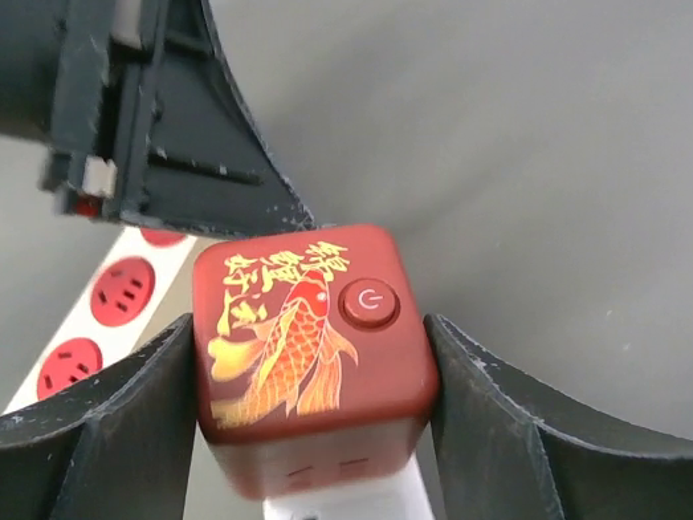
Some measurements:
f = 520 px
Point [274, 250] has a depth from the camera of 133 mm.
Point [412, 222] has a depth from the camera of 251 mm.
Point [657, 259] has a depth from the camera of 213 mm.
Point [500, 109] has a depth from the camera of 265 mm.
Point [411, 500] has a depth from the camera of 200 mm.
